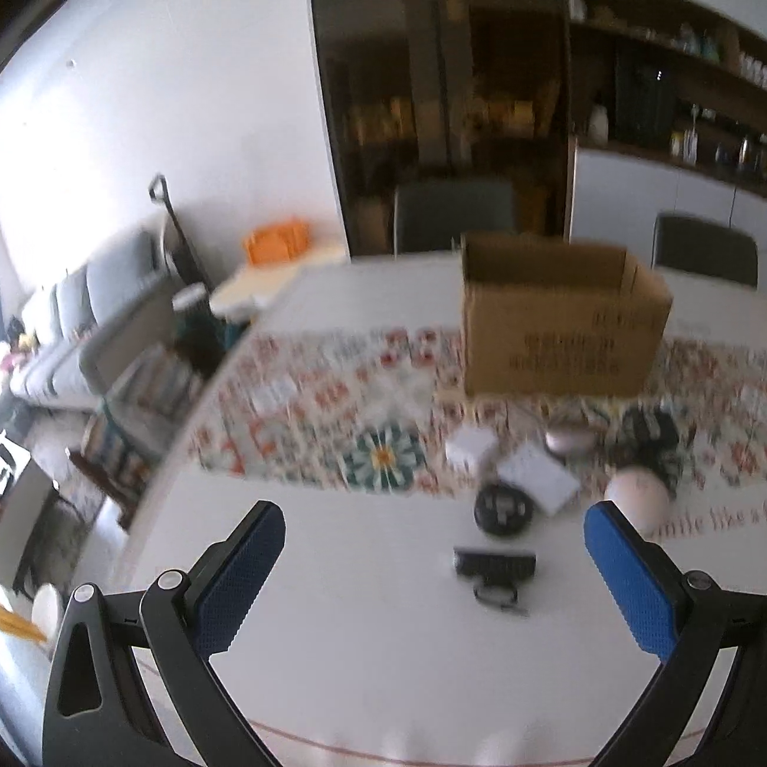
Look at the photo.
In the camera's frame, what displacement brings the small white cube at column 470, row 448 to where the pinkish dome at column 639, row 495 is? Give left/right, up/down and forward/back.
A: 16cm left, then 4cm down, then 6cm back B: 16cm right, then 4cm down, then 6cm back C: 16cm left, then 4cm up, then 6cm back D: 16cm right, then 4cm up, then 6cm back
B

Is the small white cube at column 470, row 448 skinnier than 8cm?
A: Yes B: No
A

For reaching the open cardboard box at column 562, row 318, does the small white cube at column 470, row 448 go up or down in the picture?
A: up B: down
A

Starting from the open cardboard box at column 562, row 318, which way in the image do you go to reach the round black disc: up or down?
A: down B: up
A

